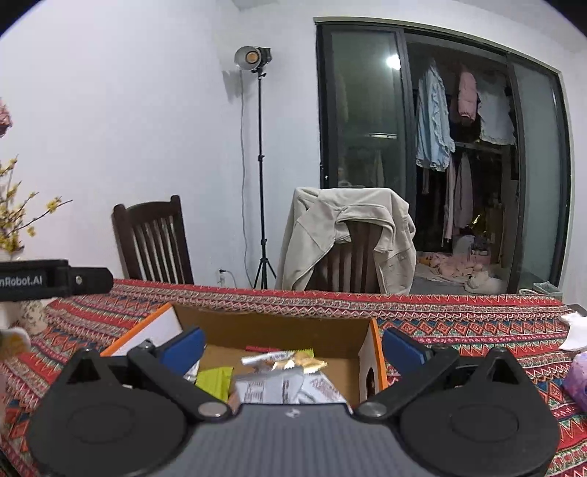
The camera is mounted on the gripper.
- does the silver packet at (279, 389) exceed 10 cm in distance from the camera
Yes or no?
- Yes
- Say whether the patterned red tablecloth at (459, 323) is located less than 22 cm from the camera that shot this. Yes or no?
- No
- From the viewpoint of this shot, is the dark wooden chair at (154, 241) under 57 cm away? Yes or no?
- No
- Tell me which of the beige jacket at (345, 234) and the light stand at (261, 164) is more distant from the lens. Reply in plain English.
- I think the light stand.
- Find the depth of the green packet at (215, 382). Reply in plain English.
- Maybe 30.3 cm.
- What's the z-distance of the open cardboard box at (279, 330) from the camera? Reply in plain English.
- 39.7 cm from the camera.
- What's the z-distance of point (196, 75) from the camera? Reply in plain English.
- I'd estimate 116.4 cm.
